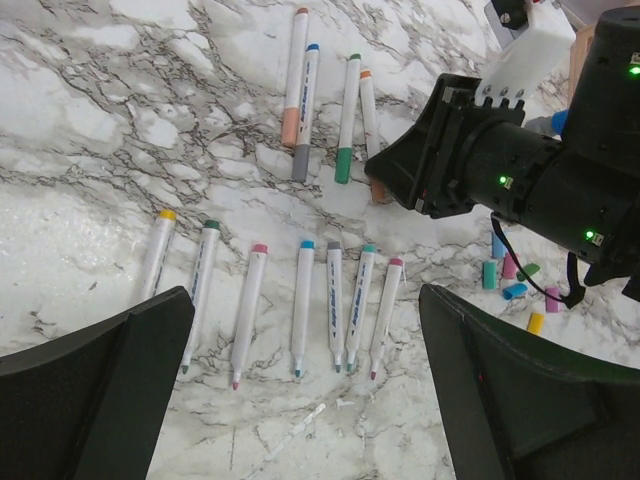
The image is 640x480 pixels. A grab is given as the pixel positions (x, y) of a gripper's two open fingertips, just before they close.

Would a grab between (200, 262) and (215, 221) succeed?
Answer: No

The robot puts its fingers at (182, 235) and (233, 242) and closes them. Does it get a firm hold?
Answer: Yes

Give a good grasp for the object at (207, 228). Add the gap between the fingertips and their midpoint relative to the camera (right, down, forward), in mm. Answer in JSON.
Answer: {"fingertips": [[182, 252], [226, 256]], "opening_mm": 32, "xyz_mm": [-88, 7, 291]}

